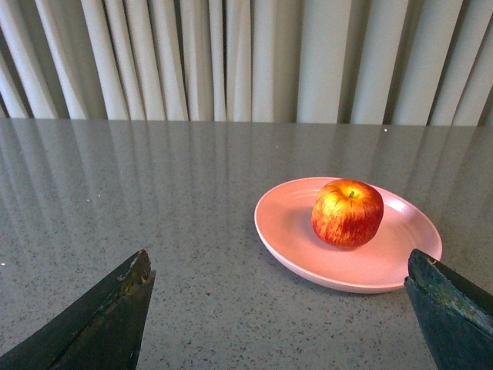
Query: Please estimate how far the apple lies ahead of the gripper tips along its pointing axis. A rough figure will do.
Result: 7 inches
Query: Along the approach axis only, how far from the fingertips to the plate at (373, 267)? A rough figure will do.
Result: 6 inches
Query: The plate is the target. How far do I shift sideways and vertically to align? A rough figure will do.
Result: 5 inches right / 6 inches down
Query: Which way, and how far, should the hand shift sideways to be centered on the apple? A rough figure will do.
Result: 4 inches right
